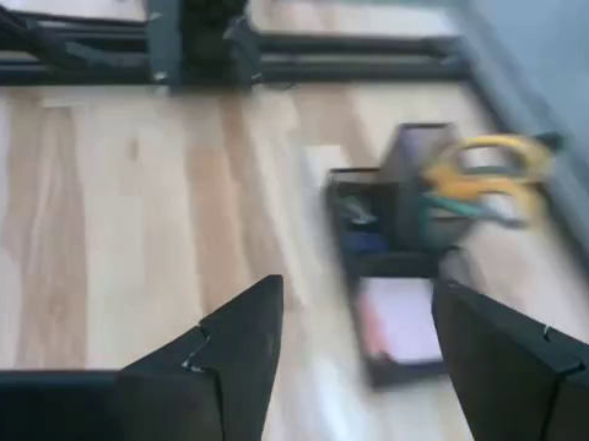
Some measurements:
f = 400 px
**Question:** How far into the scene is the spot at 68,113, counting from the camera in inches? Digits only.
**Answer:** 16

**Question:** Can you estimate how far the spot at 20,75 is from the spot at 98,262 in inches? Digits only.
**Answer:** 9

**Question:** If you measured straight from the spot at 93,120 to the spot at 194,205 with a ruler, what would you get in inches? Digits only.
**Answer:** 6

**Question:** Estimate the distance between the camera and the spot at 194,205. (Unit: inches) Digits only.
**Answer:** 15

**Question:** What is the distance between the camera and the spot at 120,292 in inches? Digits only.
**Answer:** 13

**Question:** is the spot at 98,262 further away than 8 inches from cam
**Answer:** Yes.

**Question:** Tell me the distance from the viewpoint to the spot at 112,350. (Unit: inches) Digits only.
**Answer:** 12

